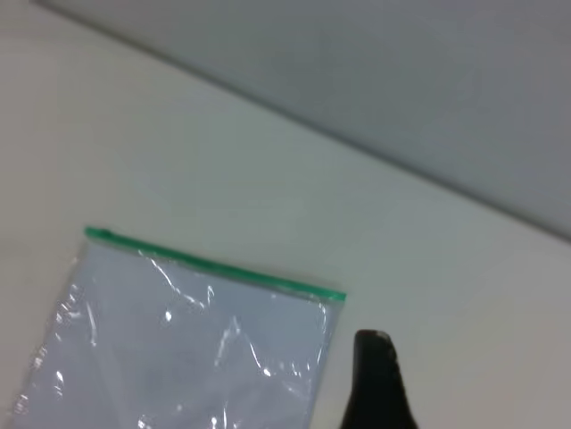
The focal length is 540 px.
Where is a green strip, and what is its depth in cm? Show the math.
Pixel: (225, 270)
Opposite edges: (85, 231), (344, 300)
Size in pixels = sqrt((344 - 85)^2 + (300 - 231)^2) = 268 px
Physical size: about 33.2 cm
Depth = focal length * physical size / size in pixels = 540 * 33.2 / 268 = 66.9 cm
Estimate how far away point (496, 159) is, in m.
0.622
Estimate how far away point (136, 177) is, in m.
0.713
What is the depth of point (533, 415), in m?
0.600
